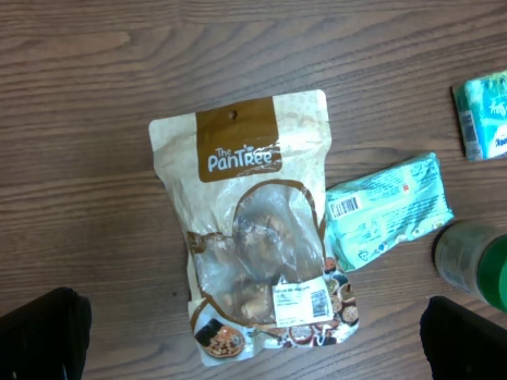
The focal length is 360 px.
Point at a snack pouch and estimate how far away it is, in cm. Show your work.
Pixel: (239, 152)
Edges: (234, 104), (278, 347)
Size in pixels = sqrt((278 - 234)**2 + (347 - 104)**2) = 247 px
Actual size ~ 21.4 cm
Distance = focal length * actual size / size in pixels = 360 * 21.4 / 247 = 31.2 cm
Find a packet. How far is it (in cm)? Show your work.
Pixel: (387, 207)
Edges: (330, 232), (443, 192)
Size in pixels = sqrt((443 - 330)**2 + (232 - 192)**2) = 120 px
Actual size ~ 10.5 cm
Distance = focal length * actual size / size in pixels = 360 * 10.5 / 120 = 31.5 cm
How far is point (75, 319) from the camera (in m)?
0.09
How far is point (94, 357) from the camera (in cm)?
32.4
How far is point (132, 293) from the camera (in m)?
0.32
